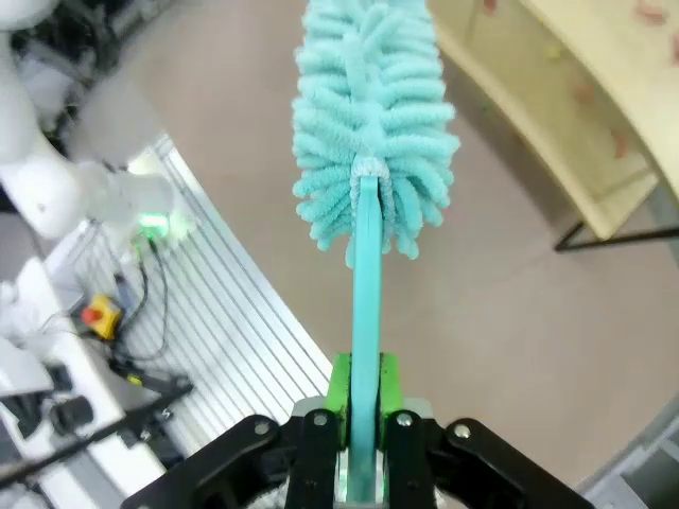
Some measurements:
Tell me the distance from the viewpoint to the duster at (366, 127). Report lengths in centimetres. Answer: 12.4 centimetres
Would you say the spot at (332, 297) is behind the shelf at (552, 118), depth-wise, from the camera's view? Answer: yes
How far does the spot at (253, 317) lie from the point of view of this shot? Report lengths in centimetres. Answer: 77.9 centimetres
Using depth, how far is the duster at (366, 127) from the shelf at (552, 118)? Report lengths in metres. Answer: 0.384 metres
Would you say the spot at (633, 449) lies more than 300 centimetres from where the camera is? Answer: no
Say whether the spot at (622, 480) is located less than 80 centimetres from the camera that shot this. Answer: no
